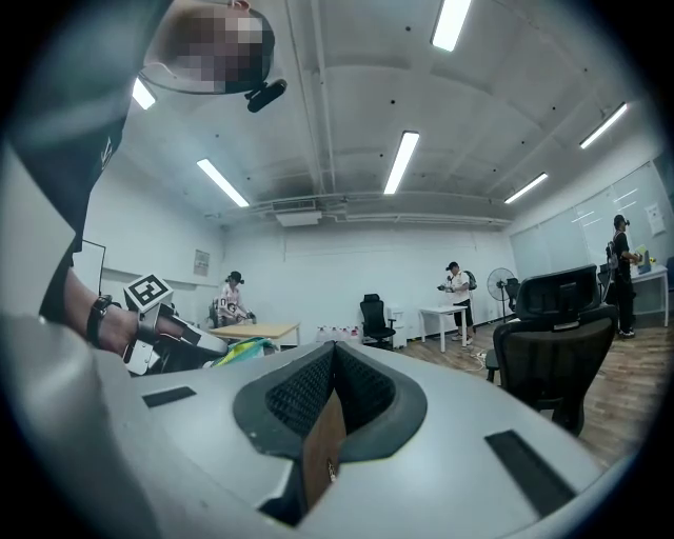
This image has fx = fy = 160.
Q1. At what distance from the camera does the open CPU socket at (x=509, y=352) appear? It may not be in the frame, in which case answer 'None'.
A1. None

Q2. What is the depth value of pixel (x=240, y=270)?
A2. 3.72m

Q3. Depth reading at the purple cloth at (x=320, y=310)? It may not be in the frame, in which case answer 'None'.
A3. None

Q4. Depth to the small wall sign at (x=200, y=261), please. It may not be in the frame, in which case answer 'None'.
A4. 3.06m

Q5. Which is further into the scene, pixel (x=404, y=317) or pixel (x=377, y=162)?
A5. Pixel (x=404, y=317)

